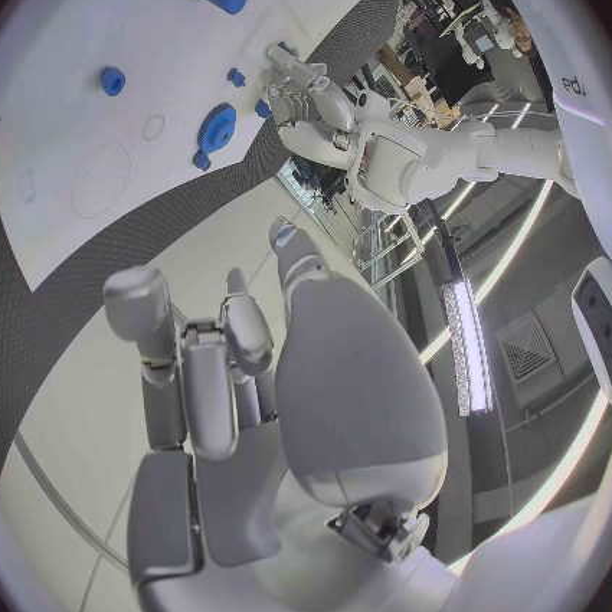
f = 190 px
Where along the depth axis is the spot at [205, 238], counting from the camera? Tell me briefly.
The depth of the spot at [205, 238] is 1043 mm.
For this image, is the camera closer to the spot at [455, 303] or not, when compared with the spot at [259, 271]? Answer yes or no.
yes
If I'm looking through this camera, how far away is the spot at [215, 254]? Use a full sentence.
The range from the camera to the spot at [215, 254] is 1110 mm.
What's farther from the viewpoint: the spot at [254, 265] or the spot at [185, 189]? Use a full sentence.
For the spot at [254, 265] versus the spot at [185, 189], the deeper object is the spot at [254, 265].
